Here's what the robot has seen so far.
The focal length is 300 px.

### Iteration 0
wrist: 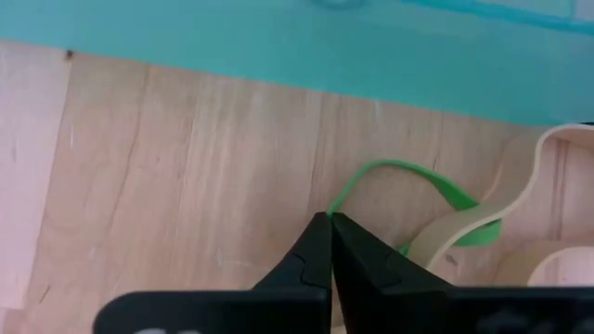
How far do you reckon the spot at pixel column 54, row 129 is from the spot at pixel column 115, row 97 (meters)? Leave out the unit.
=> 0.02
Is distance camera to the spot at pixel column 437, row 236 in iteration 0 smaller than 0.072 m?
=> no

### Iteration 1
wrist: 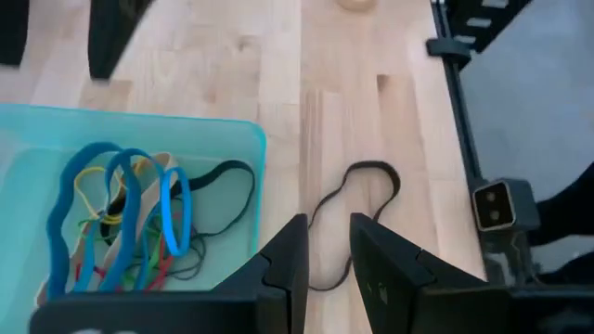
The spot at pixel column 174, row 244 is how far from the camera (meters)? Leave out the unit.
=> 0.24

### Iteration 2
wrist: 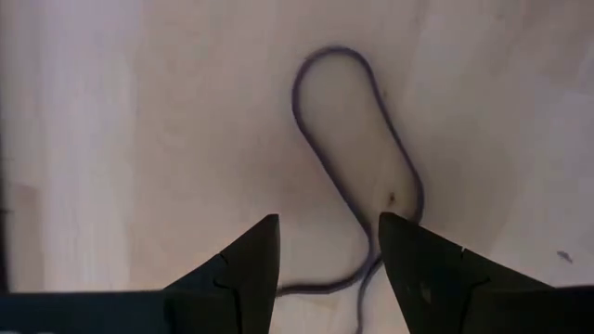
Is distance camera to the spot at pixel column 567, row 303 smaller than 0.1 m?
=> yes
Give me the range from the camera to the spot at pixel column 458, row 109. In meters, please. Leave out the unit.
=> 0.10
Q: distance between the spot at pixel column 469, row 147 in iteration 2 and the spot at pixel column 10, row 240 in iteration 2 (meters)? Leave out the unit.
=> 0.21
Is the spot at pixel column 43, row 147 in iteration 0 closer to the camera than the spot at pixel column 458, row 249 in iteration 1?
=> yes
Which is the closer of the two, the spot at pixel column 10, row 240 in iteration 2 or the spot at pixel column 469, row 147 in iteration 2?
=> spot at pixel column 469, row 147 in iteration 2
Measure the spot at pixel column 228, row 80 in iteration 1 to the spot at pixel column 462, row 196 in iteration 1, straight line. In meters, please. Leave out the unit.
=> 0.29
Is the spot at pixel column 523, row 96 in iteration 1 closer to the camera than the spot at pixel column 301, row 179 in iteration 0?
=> no
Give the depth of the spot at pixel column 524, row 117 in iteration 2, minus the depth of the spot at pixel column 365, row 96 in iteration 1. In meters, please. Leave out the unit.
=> -0.26
